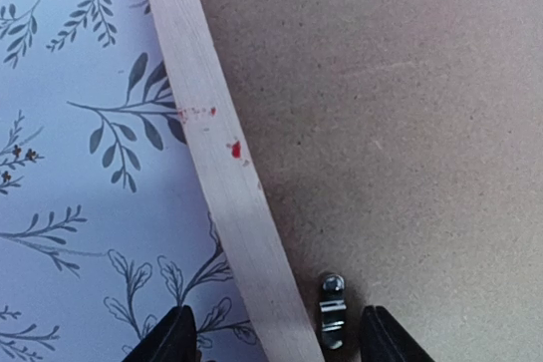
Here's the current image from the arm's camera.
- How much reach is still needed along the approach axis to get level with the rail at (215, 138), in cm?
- I'd say 2 centimetres.
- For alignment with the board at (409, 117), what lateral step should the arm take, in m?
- Should be 0.05 metres right.
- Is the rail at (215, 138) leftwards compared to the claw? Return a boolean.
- True
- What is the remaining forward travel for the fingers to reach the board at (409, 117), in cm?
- About 5 centimetres along the axis.
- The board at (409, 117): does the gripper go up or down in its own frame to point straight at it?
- It's up.
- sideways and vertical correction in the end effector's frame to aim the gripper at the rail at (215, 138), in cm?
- You'd move 2 centimetres left and 5 centimetres up.
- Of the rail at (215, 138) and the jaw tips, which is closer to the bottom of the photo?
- The jaw tips are nearer the bottom of the photo than the rail at (215, 138).
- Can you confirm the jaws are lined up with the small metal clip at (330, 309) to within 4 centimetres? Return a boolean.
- True
